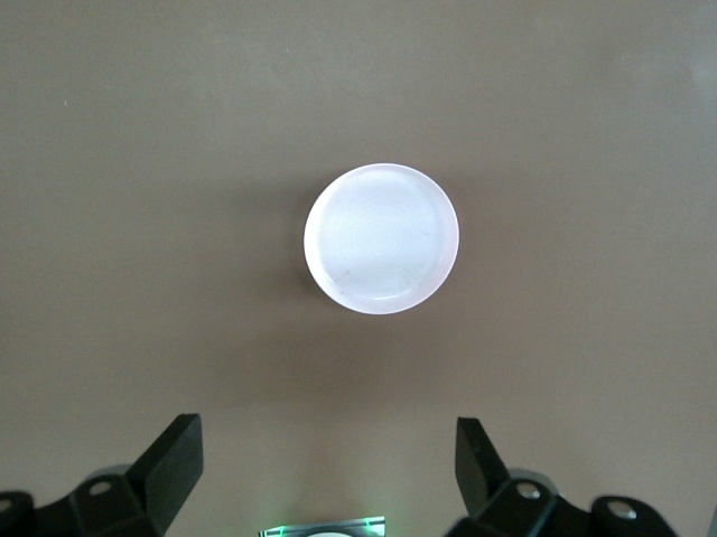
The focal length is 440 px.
Estimate how far from the lens the small white plate located at (382,224) is. Round it.
21 inches

The small white plate located at (382,224) width? Round it.
7 inches

